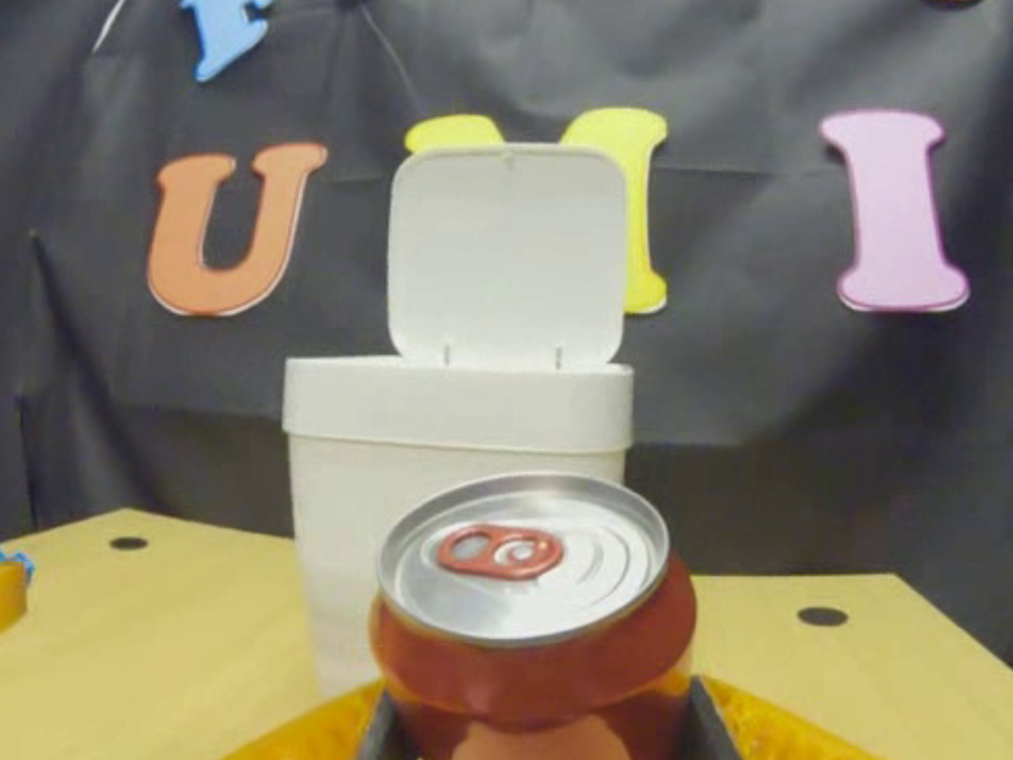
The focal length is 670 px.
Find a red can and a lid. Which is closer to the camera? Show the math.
Red can: pixel (531, 614), depth ~ 10.2 cm
Lid: pixel (514, 207), depth ~ 49.9 cm
Comparison: 10.2 < 49.9
Closer: red can
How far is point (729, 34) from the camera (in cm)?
76.5
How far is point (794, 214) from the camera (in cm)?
73.7
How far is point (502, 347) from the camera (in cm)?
52.1
